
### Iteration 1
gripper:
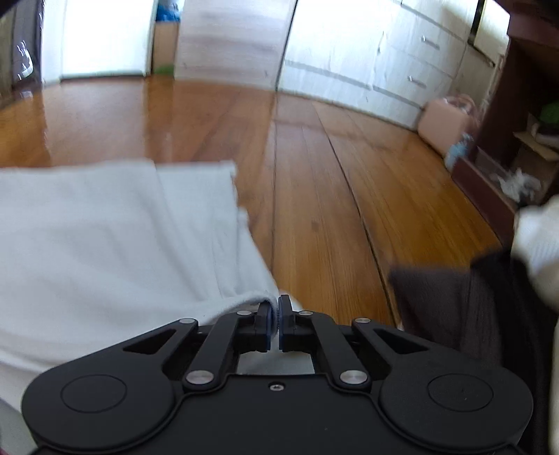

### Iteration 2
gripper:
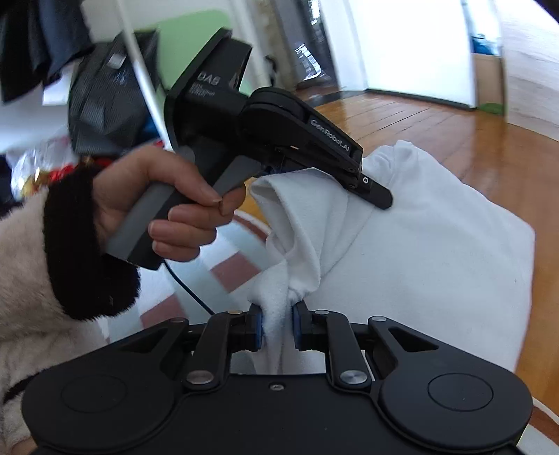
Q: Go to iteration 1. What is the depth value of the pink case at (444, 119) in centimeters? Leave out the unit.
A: 81.0
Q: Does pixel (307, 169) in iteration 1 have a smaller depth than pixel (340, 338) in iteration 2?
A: No.
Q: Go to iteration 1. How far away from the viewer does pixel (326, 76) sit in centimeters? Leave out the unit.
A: 94.4
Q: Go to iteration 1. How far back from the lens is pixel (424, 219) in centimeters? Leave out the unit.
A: 42.5
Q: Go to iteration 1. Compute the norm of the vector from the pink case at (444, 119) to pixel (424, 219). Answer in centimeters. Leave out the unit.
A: 73.0
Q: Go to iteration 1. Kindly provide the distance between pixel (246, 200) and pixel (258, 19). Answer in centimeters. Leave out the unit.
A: 95.0
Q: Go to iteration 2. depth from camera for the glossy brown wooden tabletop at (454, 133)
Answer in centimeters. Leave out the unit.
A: 59.6
